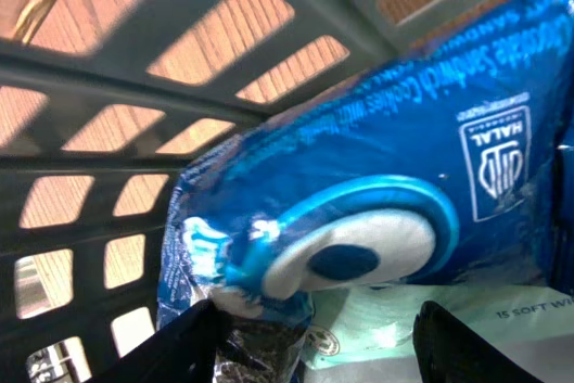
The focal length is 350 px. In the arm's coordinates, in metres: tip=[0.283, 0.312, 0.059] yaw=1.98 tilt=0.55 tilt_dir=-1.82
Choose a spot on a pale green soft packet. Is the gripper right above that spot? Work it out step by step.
Pale green soft packet: pixel (360, 330)
Where the gripper would land: (310, 320)
Error right in the image ≈ 0.010 m
Error up in the image ≈ -0.008 m
Image right, in the arm's axes = (cos(yaw), sin(yaw)) = (cos(1.98), sin(1.98)) = (-0.398, 0.917)
Image up, in the arm's axes = (-sin(yaw), cos(yaw)) = (-0.917, -0.398)
Move = error right × image right + error up × image up = 0.010 × (-0.398, 0.917) + (-0.008) × (-0.917, -0.398) = (0.003, 0.012) m
Goal = tip + move = (0.283, 0.312) + (0.003, 0.012) = (0.286, 0.324) m
Distance to move = √(0.003² + 0.012²) = 0.012 m
Lined up (within 0.02 m)? 0.012 < 0.02, so yes
